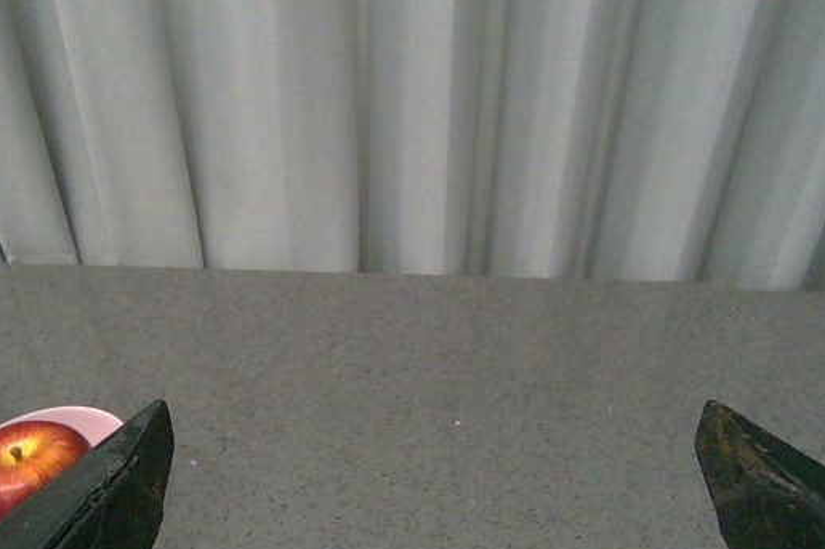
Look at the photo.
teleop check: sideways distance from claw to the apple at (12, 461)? Approximately 22.0 cm to the left.
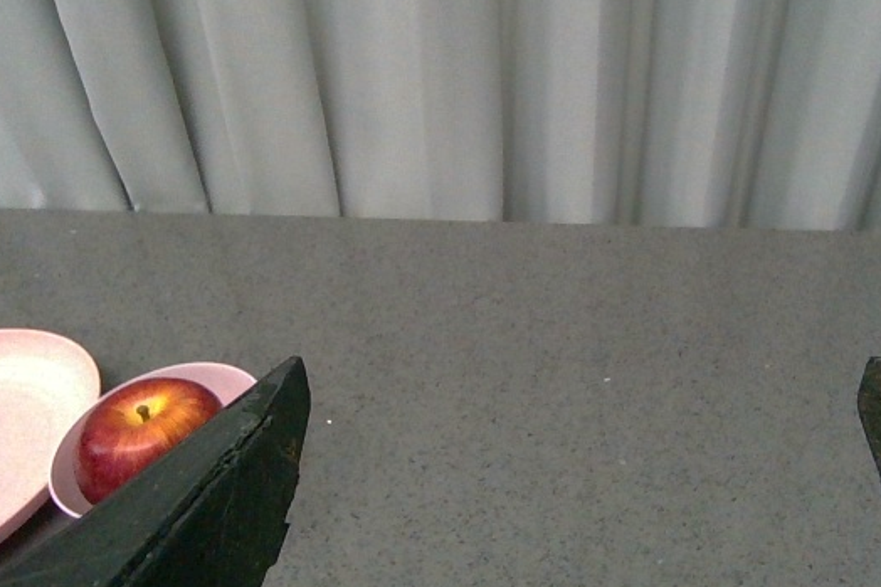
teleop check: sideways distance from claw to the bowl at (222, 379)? Approximately 20.7 cm to the left.
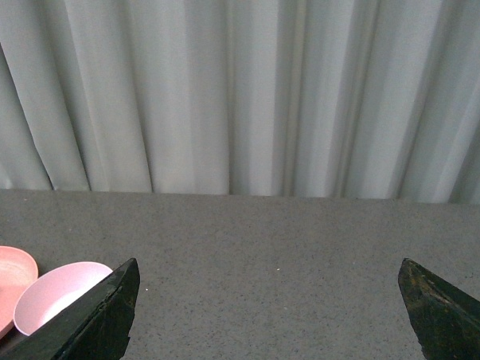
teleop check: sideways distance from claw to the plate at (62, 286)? Approximately 25.2 cm to the left.
